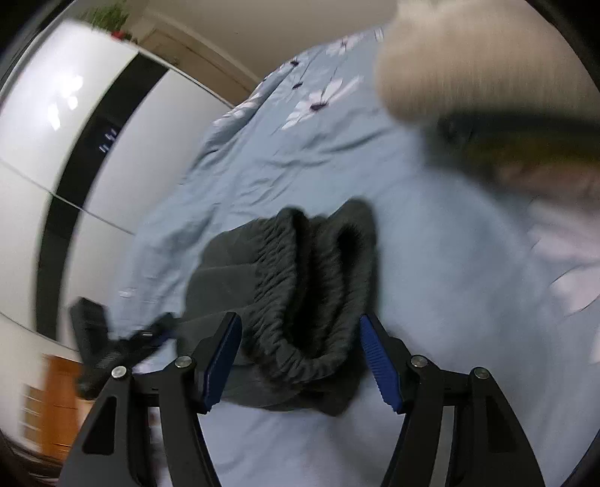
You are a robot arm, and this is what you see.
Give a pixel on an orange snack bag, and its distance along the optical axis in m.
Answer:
The camera can't see the orange snack bag from here.
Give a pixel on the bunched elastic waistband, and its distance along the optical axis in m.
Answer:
<311, 292>, 0.143 m
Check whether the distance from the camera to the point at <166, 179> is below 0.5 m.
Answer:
no
